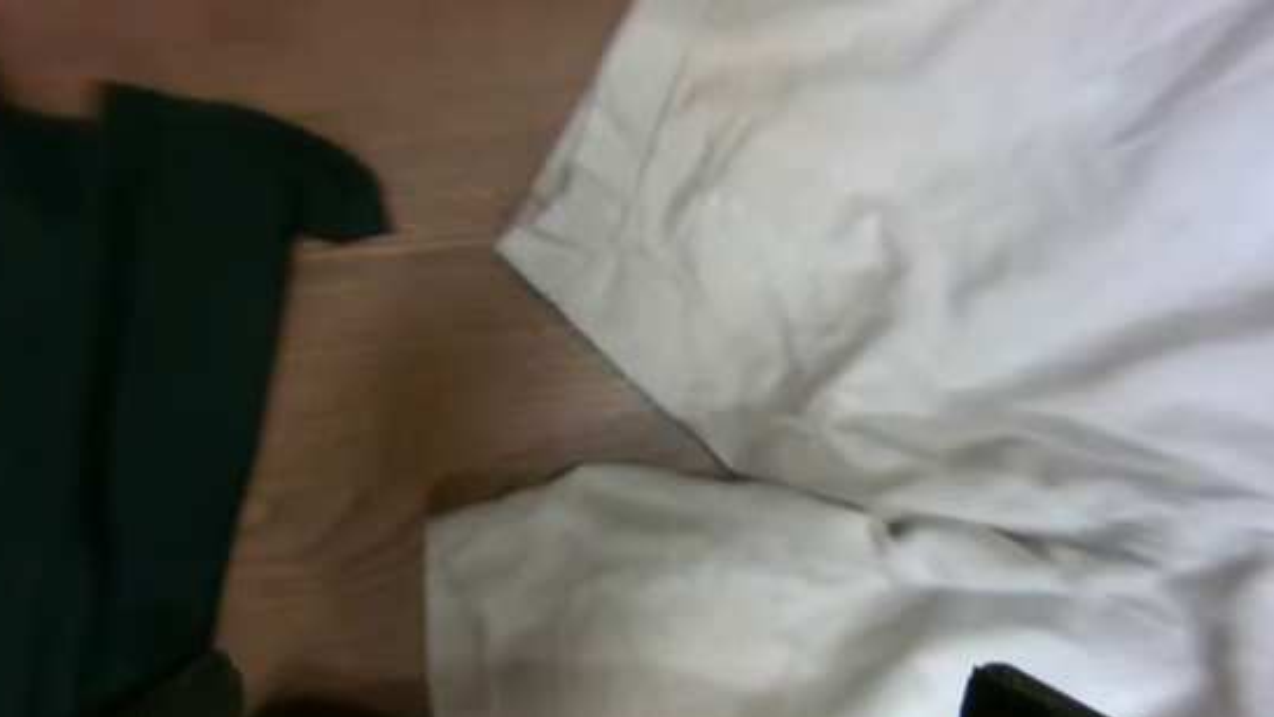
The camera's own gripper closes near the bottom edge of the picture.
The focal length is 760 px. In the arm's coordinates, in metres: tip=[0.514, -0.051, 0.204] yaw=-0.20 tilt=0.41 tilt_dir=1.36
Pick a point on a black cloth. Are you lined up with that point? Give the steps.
Black cloth: at (75, 244)
Going straight down, the gripper lands at: (599, 482)
Gap right in the image ≈ -0.192 m
Gap up in the image ≈ 0.089 m
Image right, in the arm's axes = (cos(yaw), sin(yaw)) = (cos(-0.20), sin(-0.20)) = (0.980, -0.199)
Image up, in the arm's axes = (-sin(yaw), cos(yaw)) = (0.199, 0.980)
Move = gap right · image right + gap up · image up = -0.192 · (0.980, -0.199) + 0.089 · (0.199, 0.980) = (-0.170, 0.125) m
Goal = tip + move = (0.514, -0.051) + (-0.170, 0.125) = (0.344, 0.074) m
Length of the move = √((-0.170)² + 0.125²) = 0.211 m
Lined up (within 0.02 m)? 0.211 ≥ 0.02, so no
